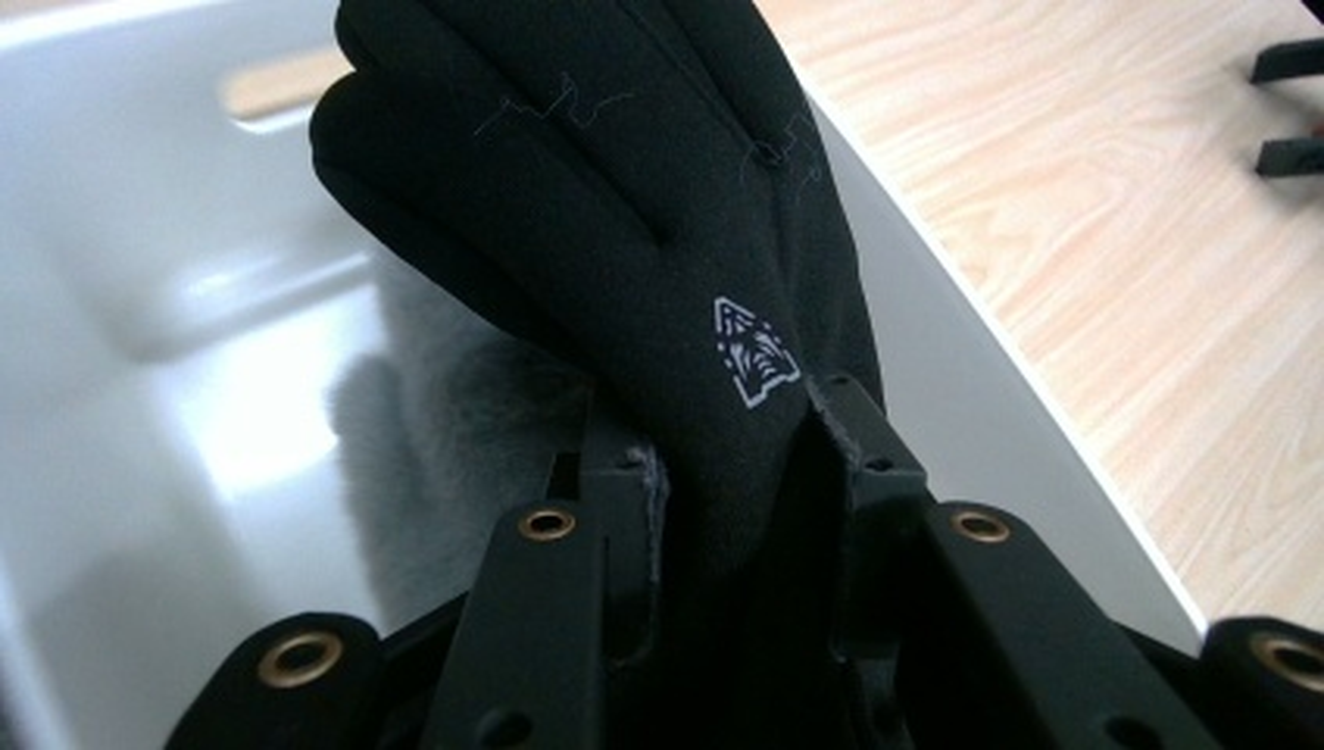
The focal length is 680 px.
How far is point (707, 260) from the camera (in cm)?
9.0
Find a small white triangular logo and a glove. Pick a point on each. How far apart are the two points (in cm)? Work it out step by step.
Small white triangular logo: at (760, 364), depth ≈ 8.8 cm
Glove: at (566, 148), depth ≈ 9.0 cm
Gap in the image plane ≈ 3.8 cm
Depth gap = 9.0 − 8.8 = 0.2 cm
Distance = √(gap in the image plane² + depth gap²) = √(3.8² + 0.2²) = 3.8 cm
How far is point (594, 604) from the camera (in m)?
0.06
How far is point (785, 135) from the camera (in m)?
0.11
